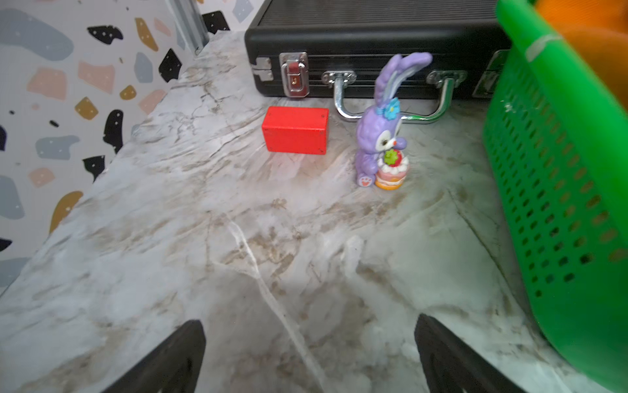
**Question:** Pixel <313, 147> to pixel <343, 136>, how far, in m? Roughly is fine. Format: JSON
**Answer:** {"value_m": 0.04}

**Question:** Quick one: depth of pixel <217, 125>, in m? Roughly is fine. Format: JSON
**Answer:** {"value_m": 0.26}

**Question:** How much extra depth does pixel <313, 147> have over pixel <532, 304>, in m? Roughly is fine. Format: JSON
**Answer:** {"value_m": 0.08}

